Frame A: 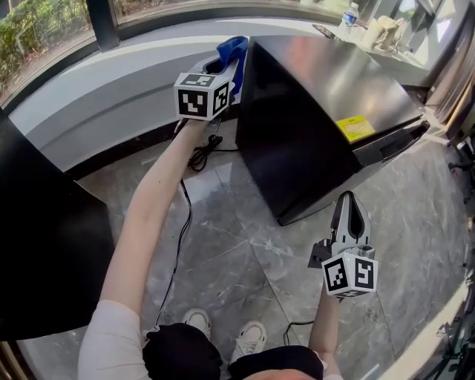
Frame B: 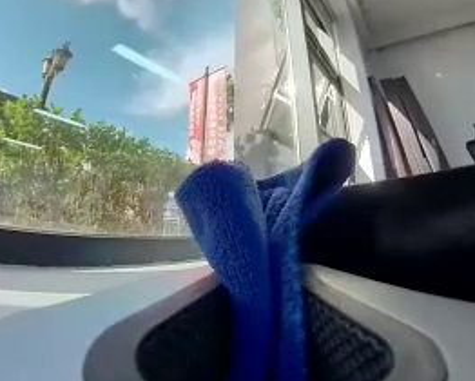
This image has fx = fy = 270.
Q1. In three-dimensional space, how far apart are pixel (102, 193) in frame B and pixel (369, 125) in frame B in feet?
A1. 7.5 ft

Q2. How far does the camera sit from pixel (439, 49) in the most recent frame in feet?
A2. 8.8 ft

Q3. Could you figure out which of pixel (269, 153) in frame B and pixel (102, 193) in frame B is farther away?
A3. pixel (269, 153) in frame B

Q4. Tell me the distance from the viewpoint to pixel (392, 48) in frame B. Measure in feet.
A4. 10.0 ft

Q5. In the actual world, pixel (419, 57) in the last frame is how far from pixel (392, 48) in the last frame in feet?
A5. 1.3 ft

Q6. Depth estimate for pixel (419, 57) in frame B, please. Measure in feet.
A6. 9.3 ft

